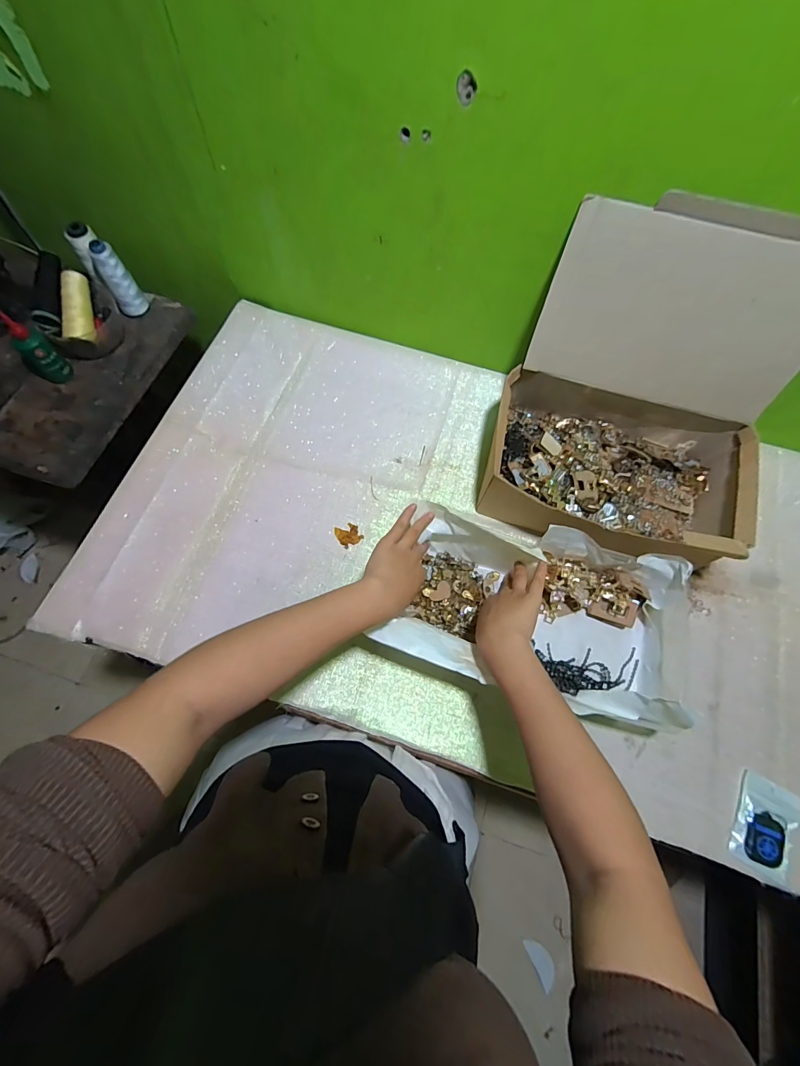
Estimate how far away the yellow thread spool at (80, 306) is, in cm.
63.4
